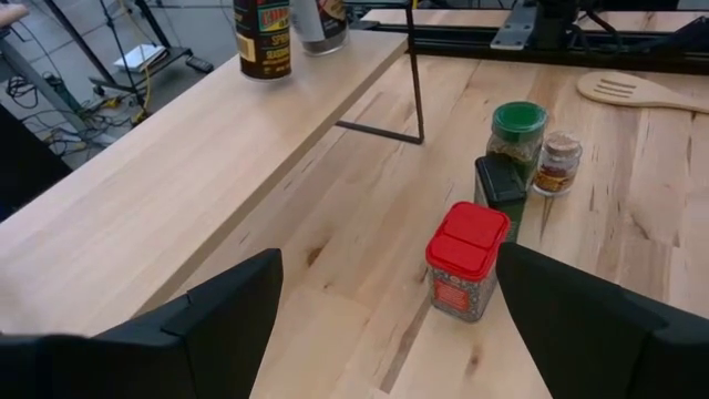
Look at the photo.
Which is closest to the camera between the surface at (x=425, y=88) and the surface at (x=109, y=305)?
the surface at (x=109, y=305)
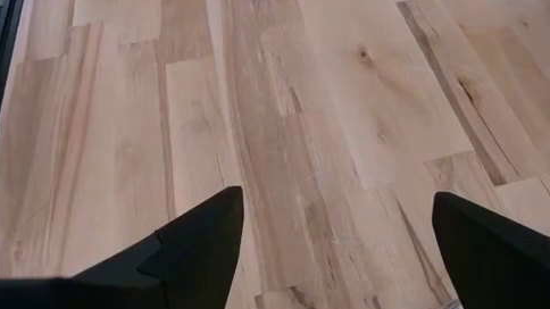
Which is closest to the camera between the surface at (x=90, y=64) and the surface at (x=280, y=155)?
the surface at (x=280, y=155)
